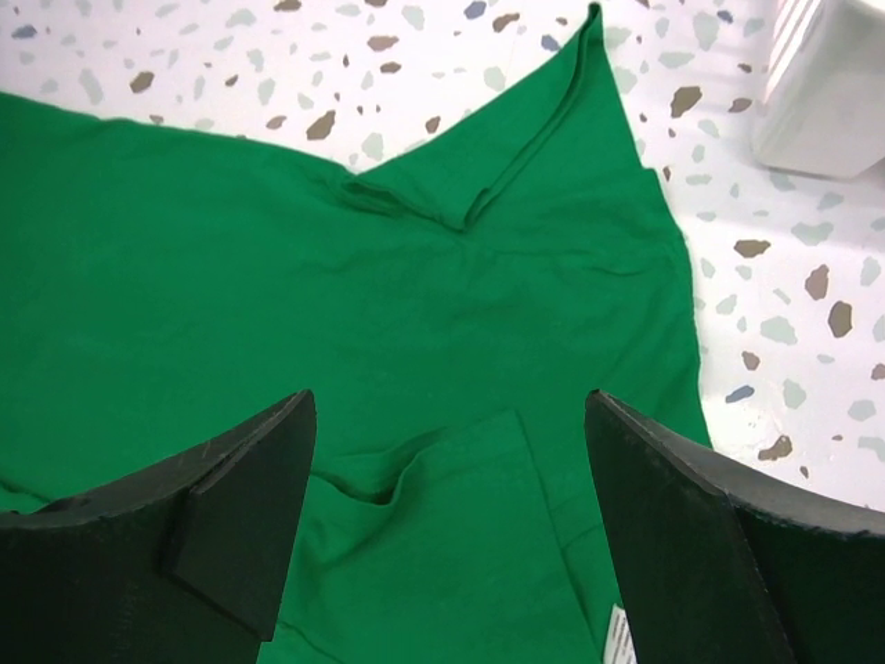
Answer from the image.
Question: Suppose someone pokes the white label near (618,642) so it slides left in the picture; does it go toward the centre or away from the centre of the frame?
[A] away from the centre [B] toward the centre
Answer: B

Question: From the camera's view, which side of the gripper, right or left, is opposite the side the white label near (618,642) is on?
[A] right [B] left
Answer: B

